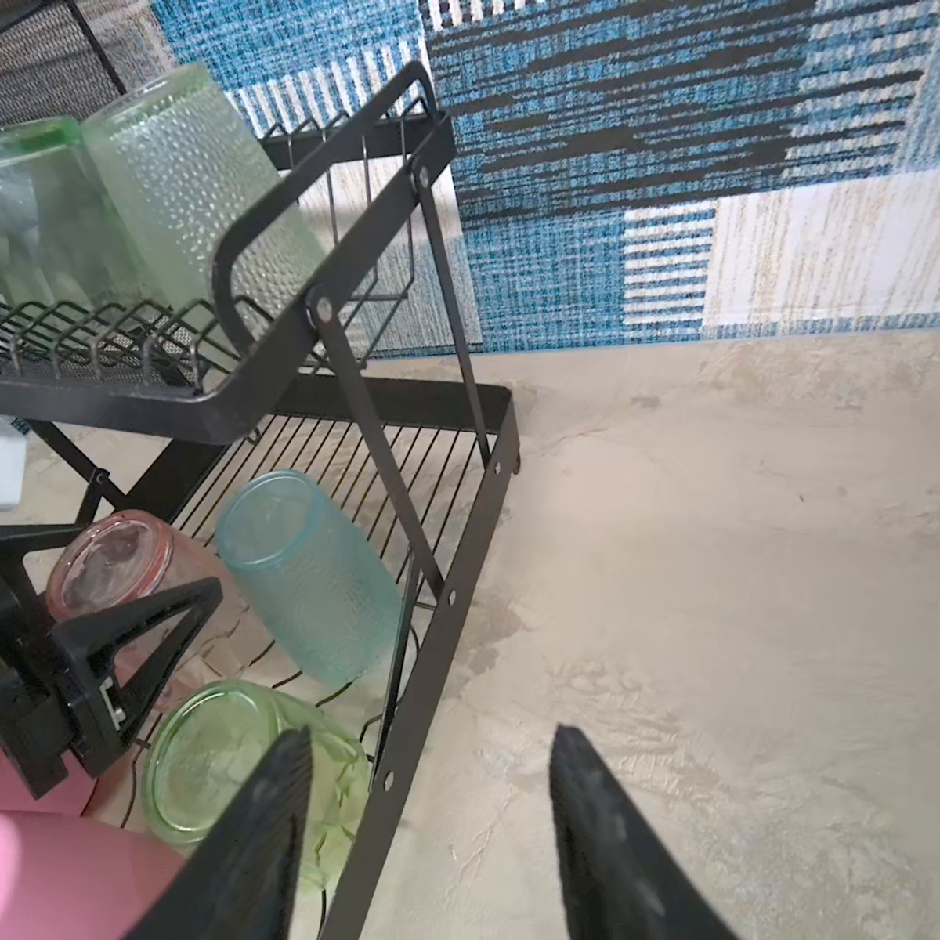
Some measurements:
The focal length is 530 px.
the pink cup seen at (23,876) lateral displacement: left: 0.16m
Fingers up or down in cam image for the pink cup seen at (23,876): down
the pink cup seen at (23,876) observed depth: 0.20m
